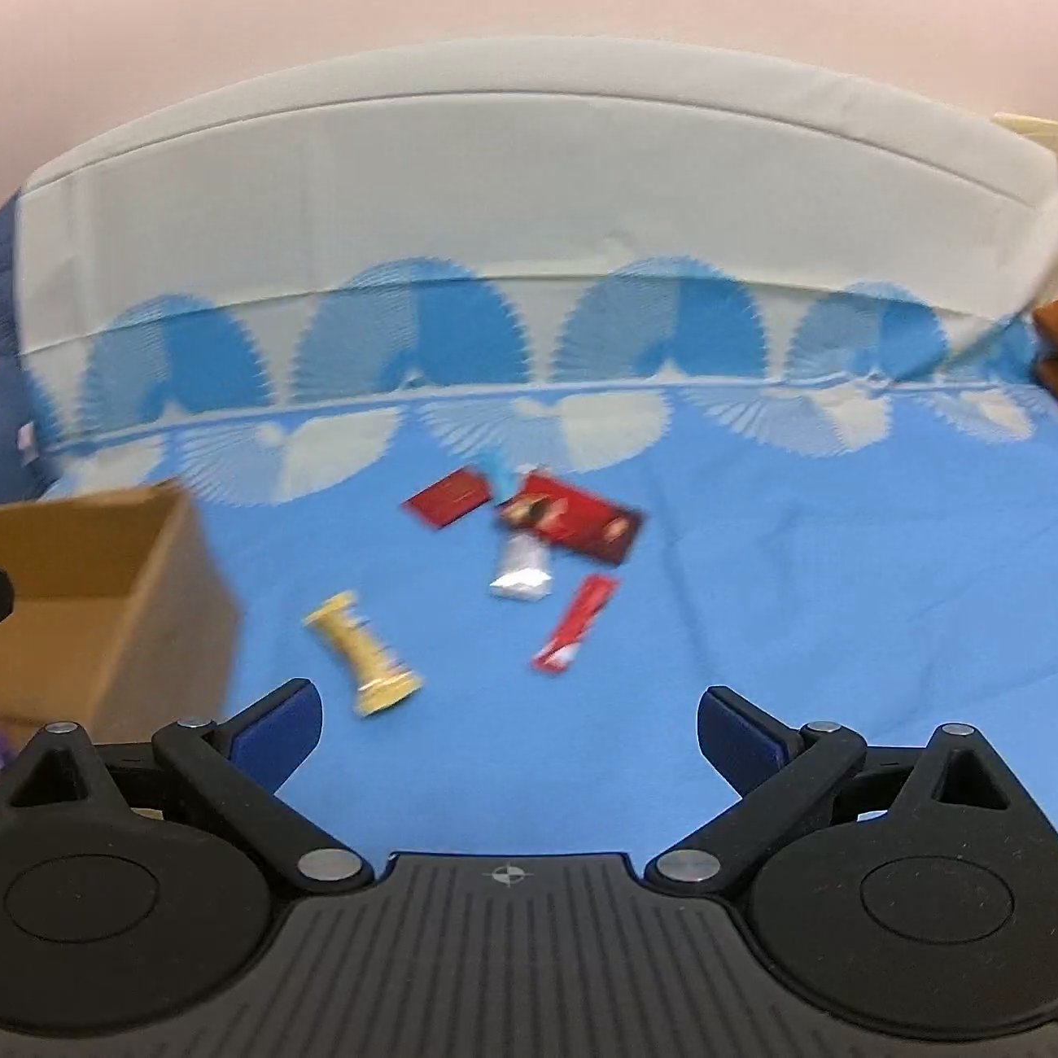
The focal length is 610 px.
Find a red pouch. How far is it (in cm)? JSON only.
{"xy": [549, 509], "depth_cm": 50.5}
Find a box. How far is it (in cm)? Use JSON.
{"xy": [98, 611], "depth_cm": 41.9}
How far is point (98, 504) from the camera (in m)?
0.379
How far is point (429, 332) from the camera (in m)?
0.640
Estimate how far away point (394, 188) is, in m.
0.560
